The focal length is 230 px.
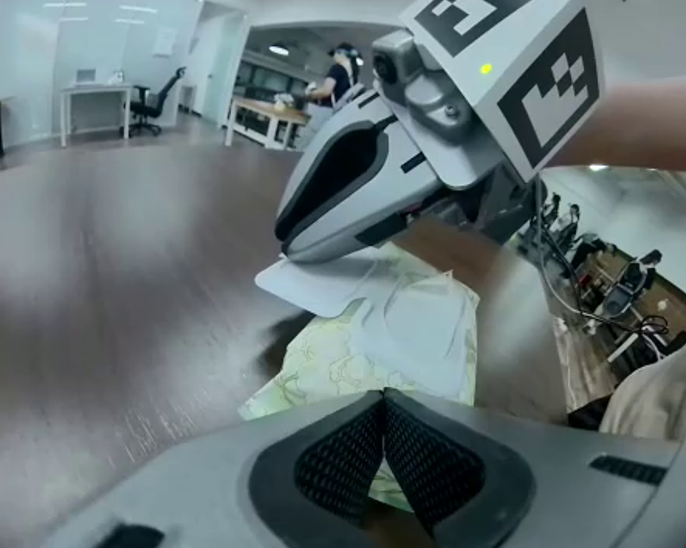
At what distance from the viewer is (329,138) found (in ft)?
0.46

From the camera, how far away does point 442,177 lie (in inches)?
3.56

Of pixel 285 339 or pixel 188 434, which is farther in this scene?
pixel 285 339

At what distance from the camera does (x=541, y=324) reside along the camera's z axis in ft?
0.98

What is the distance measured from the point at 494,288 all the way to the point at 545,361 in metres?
0.15

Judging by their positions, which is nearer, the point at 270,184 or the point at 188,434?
the point at 188,434

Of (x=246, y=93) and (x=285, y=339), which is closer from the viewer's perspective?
(x=285, y=339)

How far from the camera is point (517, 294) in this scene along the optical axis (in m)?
0.36

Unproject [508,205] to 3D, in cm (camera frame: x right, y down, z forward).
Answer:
(8.9, -3.8, 10.5)

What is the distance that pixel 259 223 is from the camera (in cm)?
27.7

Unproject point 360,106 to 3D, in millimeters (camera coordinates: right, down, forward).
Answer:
(9, -111, 135)

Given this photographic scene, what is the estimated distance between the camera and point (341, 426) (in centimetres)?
7.6

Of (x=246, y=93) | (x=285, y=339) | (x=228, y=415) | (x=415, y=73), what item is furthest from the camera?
(x=246, y=93)

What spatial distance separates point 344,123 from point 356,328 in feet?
0.42

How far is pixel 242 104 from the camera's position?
86.08 inches

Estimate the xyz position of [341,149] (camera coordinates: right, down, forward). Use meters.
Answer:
(-0.002, -0.080, 0.141)

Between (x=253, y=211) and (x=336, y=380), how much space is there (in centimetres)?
25.5

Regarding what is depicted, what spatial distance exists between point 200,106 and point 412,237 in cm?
582.8

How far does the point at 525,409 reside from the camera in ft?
0.53

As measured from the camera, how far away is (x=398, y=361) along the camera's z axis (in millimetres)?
119

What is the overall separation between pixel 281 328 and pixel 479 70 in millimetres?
183

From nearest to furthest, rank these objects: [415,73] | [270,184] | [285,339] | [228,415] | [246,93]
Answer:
[415,73] < [228,415] < [285,339] < [270,184] < [246,93]

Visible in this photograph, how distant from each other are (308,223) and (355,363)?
0.08m
